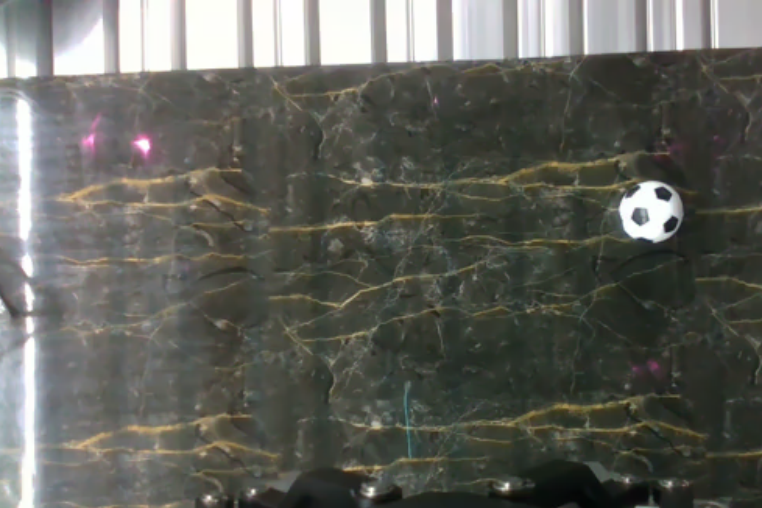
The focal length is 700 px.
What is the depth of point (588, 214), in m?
0.425
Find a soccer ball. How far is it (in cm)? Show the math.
Location: (650, 208)
Endpoints: (619, 211), (683, 211)
Span in pixels = 683 - 619 = 64 px
Actual span ≈ 3.4 cm
Depth = focal length × actual span / span in pixels = 700 × 3.4 / 64 = 37.2 cm
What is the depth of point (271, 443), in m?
0.421
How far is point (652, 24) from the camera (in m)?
0.428
